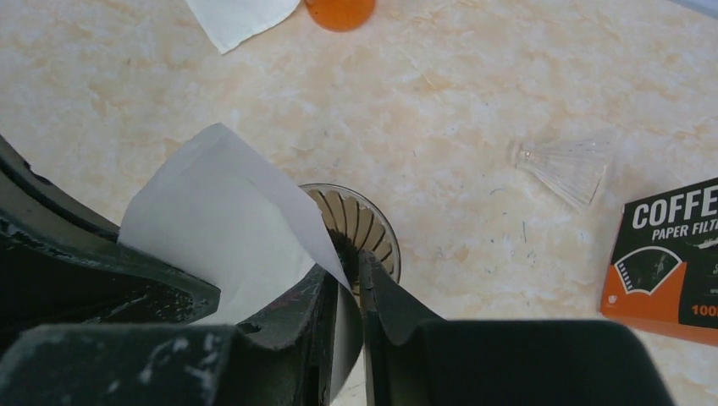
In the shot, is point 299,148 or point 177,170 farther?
point 299,148

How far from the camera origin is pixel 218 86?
1.457ft

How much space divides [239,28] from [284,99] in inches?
4.47

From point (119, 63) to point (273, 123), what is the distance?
211mm

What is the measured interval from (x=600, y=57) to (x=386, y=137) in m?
0.29

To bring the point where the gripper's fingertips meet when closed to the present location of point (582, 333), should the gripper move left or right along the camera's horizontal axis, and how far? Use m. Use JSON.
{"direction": "right", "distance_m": 0.025}

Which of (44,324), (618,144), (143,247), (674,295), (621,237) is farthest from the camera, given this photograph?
(618,144)

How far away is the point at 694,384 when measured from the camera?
1.256 ft

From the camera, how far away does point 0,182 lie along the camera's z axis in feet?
0.29

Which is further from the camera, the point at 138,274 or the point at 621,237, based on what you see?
the point at 621,237

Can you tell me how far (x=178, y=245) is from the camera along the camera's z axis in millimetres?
136

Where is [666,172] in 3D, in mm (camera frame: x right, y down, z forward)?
(365, -40, 430)

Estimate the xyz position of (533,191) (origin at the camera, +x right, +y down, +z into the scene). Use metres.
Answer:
(0.202, -0.016, 0.423)

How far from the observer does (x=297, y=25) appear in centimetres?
46.2

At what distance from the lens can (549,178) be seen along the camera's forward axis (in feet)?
1.39

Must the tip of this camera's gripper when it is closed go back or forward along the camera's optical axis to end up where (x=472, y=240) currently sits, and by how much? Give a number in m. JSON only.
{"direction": "forward", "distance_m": 0.262}

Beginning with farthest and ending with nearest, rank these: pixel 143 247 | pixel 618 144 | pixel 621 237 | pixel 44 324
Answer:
pixel 618 144 > pixel 621 237 > pixel 143 247 > pixel 44 324

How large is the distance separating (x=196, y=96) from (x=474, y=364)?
482 millimetres

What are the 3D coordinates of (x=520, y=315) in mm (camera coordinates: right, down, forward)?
(175, 120, 395)

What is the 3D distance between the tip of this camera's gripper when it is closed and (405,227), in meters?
0.27

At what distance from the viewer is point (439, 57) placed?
1.495 feet

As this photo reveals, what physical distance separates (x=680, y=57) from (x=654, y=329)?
1.153ft

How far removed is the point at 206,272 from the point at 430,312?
102 millimetres

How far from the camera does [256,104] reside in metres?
0.44

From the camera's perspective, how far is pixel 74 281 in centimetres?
10.5

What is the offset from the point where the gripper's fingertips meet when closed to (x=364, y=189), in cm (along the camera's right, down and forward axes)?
(1.0, -3.9, 27.2)

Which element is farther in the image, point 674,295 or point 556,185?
point 556,185
